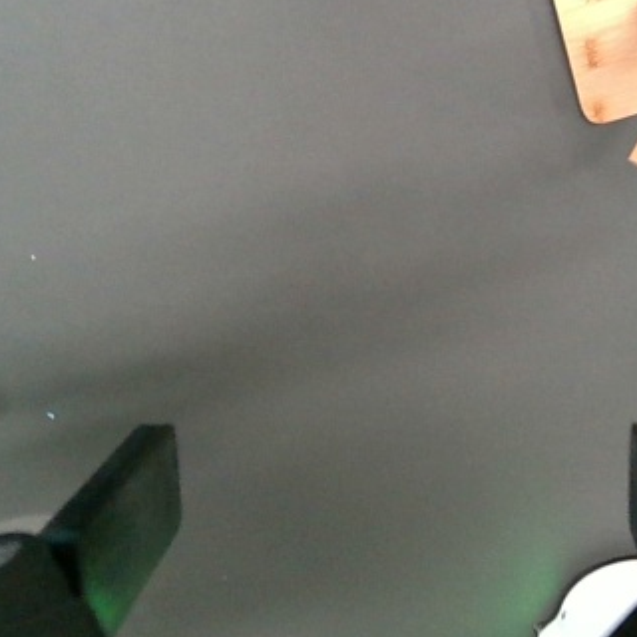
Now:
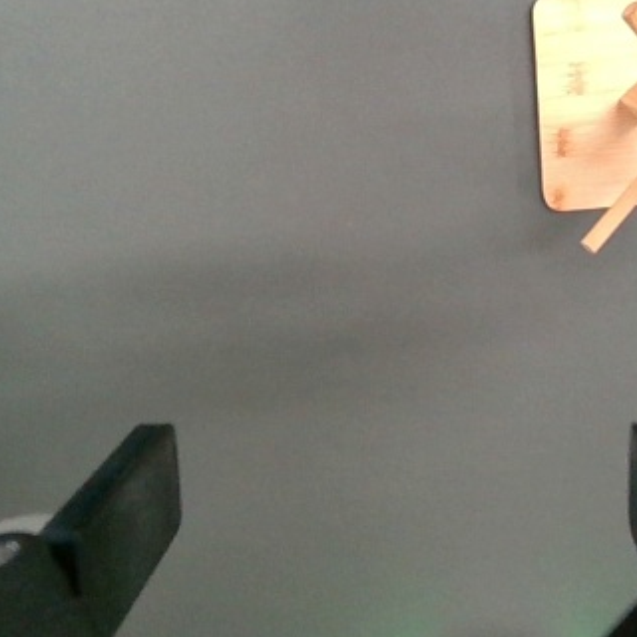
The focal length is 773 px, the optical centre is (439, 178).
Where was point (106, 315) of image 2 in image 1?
[181, 313]
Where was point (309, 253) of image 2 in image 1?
[361, 216]
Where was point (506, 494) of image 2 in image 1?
[602, 408]
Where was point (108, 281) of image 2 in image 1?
[175, 281]
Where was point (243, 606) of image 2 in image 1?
[373, 552]
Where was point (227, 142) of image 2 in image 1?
[256, 124]
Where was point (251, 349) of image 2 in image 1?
[326, 318]
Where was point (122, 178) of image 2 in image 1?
[163, 180]
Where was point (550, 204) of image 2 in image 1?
[591, 118]
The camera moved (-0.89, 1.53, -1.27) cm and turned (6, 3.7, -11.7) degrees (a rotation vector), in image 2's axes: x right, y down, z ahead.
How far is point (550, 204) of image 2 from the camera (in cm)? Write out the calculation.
Match in image 1: (591, 118)
Lens distortion: small
Without the rotation = (591, 118) rotated by (-6, -3.7, 11.7) degrees = (541, 225)
Shift in y = 225 - 204 = 21 px
Pixels from centre = 225 - 178 = 47 px
Depth = (focal length * move down - pixels from centre * move ahead) / shift = (773 * 1.53 - 47 * (-1.27)) / 21 = (1182.69 - (-59.69)) / 21 = 1242.38 / 21 = 59.2 cm
